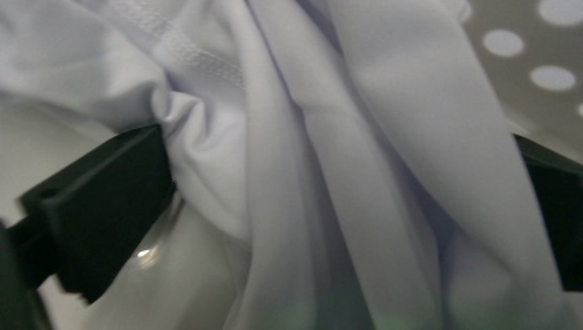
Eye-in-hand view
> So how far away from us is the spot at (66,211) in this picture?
5.4 cm
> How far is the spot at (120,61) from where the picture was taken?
7.6 cm
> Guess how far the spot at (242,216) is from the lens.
7.4 cm
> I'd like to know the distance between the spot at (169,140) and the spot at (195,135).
0.8 cm
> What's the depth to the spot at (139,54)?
7.7 cm
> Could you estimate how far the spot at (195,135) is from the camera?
7.6 cm
